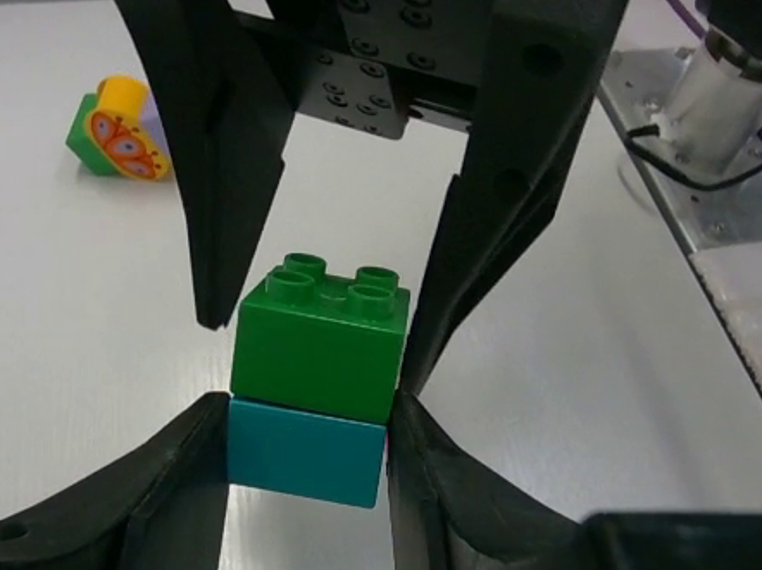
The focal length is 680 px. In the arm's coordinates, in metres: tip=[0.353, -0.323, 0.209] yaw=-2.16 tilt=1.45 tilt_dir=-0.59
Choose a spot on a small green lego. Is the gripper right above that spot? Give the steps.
Small green lego: at (318, 334)
Where the gripper would land: (305, 410)
Gap right in the image ~ 0.002 m
Gap up in the image ~ 0.005 m
Image right, in the arm's axes = (cos(yaw), sin(yaw)) = (cos(-2.16), sin(-2.16)) = (-0.556, -0.831)
Image up, in the arm's axes = (-sin(yaw), cos(yaw)) = (0.831, -0.556)
Move = gap right * image right + gap up * image up = 0.002 * (-0.556, -0.831) + 0.005 * (0.831, -0.556) = (0.003, -0.004) m
Target = tip + move = (0.353, -0.323) + (0.003, -0.004) = (0.356, -0.327) m
Length of the move = sqrt(0.003**2 + (-0.004)**2) = 0.005 m
Lined up (within 0.02 m)? 0.005 < 0.02, so yes
